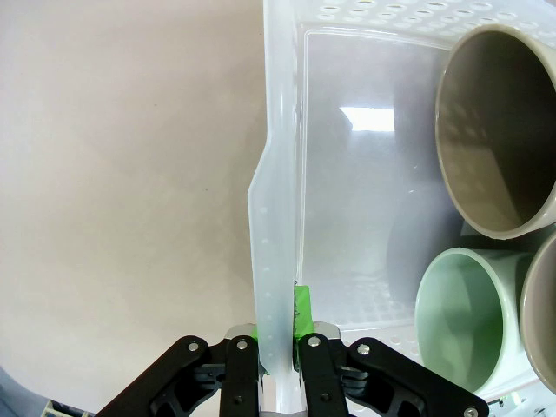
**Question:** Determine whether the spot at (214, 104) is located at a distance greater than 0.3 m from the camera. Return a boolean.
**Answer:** False

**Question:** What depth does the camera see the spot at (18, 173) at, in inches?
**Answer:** Maybe 7.0 in.

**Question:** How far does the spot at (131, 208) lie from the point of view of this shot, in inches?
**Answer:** Roughly 7.4 in.

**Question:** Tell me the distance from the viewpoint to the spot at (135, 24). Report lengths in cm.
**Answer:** It's 14.3 cm away.

